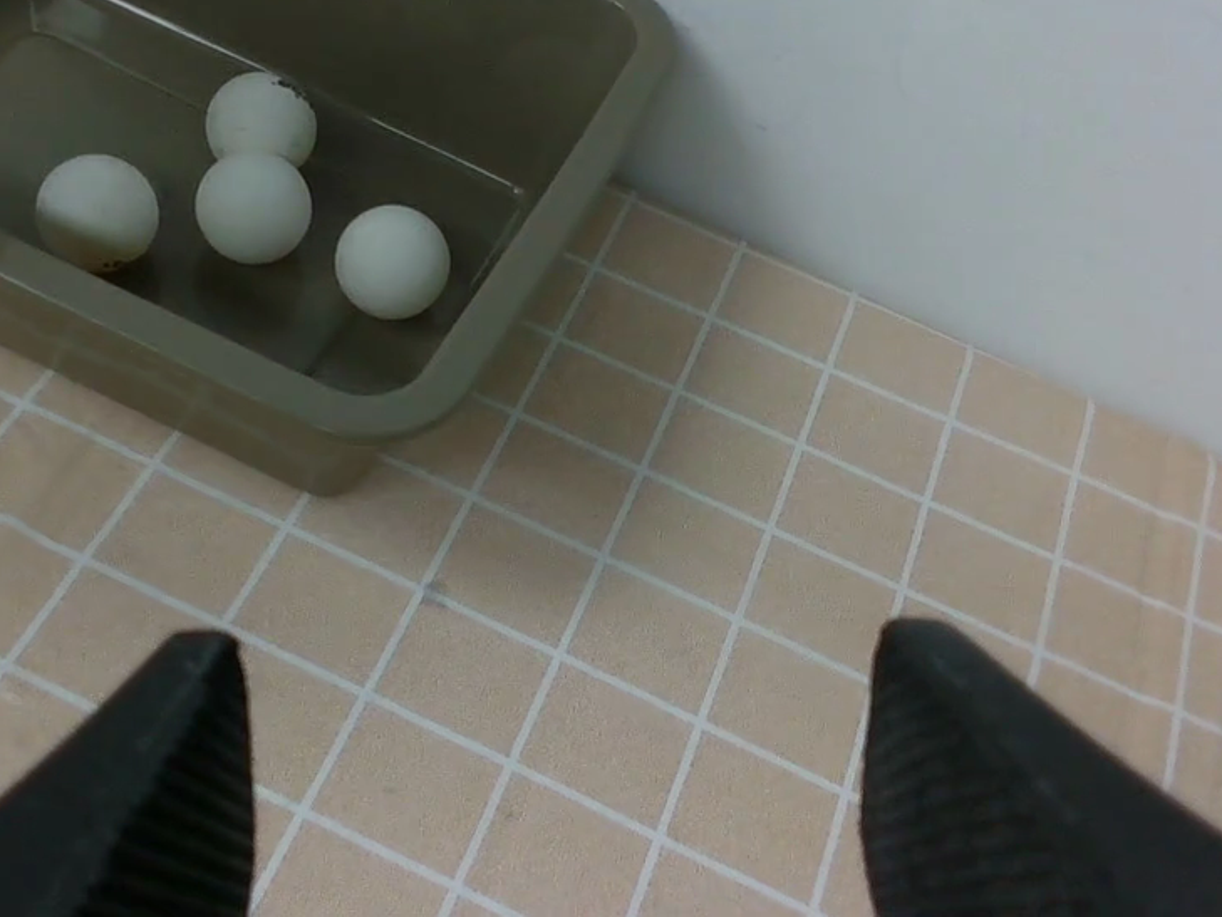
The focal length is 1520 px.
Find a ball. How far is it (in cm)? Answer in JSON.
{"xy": [393, 248], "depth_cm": 52.4}
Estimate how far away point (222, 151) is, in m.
0.56
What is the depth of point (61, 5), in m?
0.62
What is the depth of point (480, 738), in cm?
45.4
